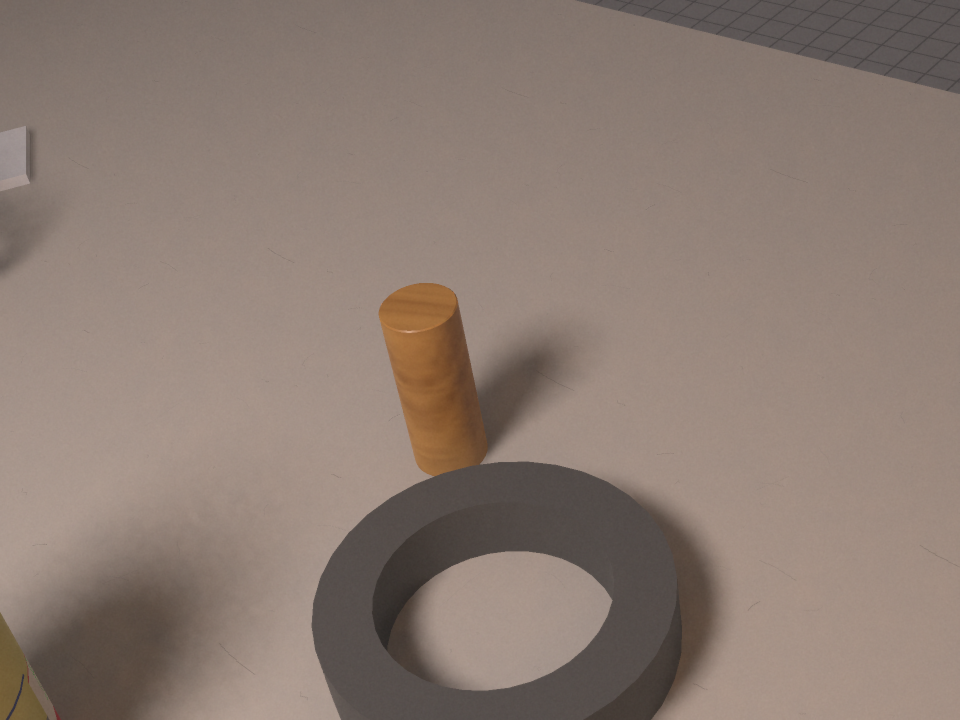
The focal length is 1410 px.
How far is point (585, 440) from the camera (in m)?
0.518
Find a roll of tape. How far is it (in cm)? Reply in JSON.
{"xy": [489, 525], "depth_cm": 47.3}
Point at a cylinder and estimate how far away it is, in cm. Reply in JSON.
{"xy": [434, 377], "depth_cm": 48.3}
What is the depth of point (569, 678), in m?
0.407
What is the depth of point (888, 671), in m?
0.420
